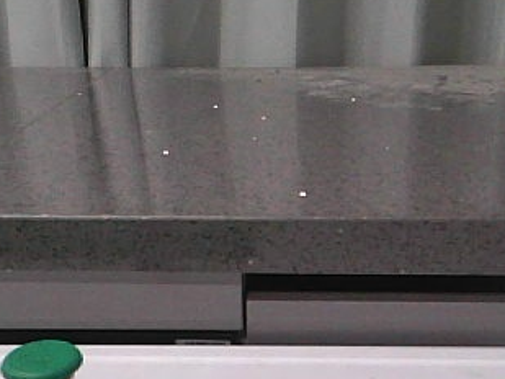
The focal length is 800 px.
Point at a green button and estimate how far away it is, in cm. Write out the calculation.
Pixel: (41, 363)
Edge pixels: (2, 364), (80, 364)
Span in the image = 80 - 2 = 78 px
True span ~ 3.7 cm
Depth = focal length * true span / span in the image = 800 * 3.7 / 78 = 37.9 cm
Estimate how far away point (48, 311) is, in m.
0.564
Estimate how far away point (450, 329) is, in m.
0.555
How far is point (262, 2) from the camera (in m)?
0.947
